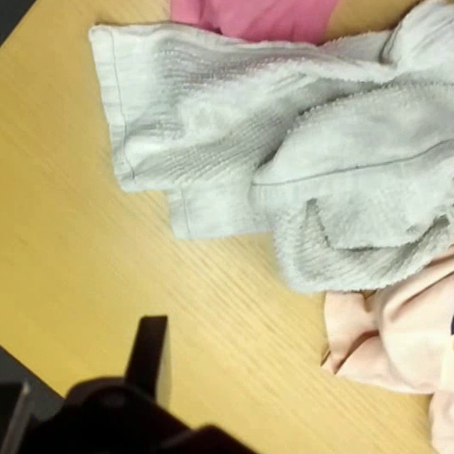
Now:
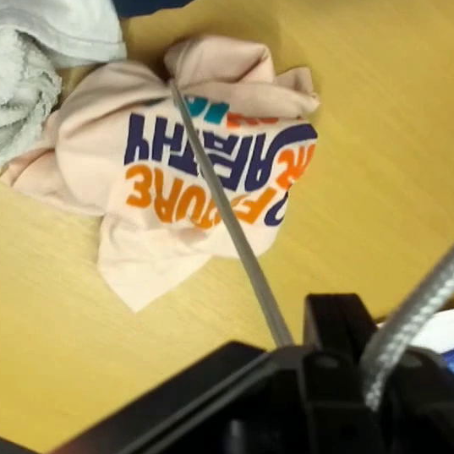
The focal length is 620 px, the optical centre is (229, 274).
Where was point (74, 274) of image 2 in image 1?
[384, 402]
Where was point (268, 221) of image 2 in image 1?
out of view
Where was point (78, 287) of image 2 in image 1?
[381, 416]
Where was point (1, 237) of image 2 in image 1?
[324, 349]
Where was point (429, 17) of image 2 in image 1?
out of view
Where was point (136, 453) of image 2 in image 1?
on the gripper
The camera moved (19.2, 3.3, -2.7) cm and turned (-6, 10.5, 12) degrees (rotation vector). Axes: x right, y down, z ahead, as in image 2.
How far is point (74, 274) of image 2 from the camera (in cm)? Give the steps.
Match in image 1: (384, 402)
Lens distortion: small
Without the rotation = (384, 402) rotated by (6, -10.5, -12) degrees = (282, 311)
Parallax in x = 282 − 74 = 208 px
Pixels from centre = 282 − 229 = 53 px
Depth = (focal length × move right − pixels from centre × move ahead) / parallax = (620 × 19.2 − 53 × (-2.7)) / 208 = (11904 − (-143.1)) / 208 = 12047.1 / 208 = 57.9 cm
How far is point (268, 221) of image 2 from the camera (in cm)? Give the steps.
Match in image 1: out of view, so can't triangulate
Depth ≈ 51.6 cm
